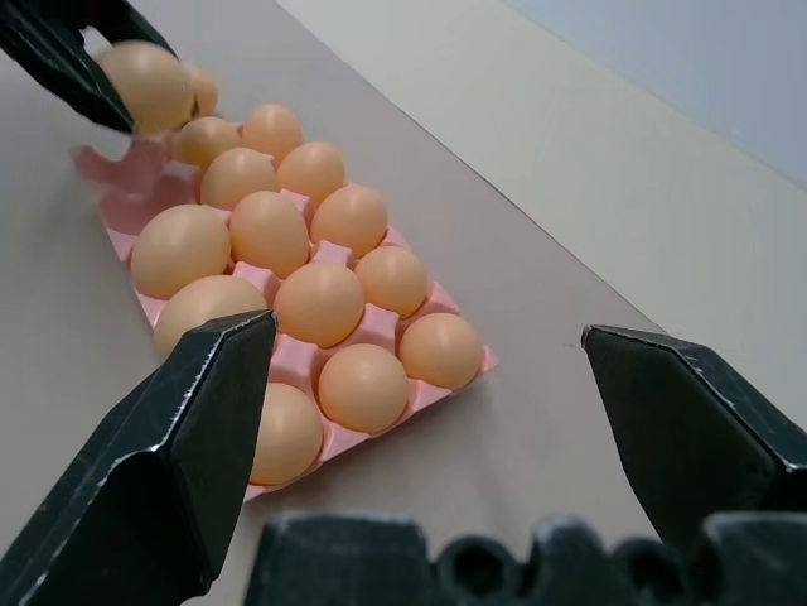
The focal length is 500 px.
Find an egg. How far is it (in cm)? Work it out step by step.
Location: (362, 388)
Opposite edges: (322, 373), (406, 401)
Size in pixels = sqrt((406 - 322)^2 + (401 - 373)^2) = 89 px
Real size: about 3.7 cm
Depth = focal length * real size / size in pixels = 500 * 3.7 / 89 = 20.8 cm
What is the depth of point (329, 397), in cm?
20.6
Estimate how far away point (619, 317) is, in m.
0.327
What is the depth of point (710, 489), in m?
0.066
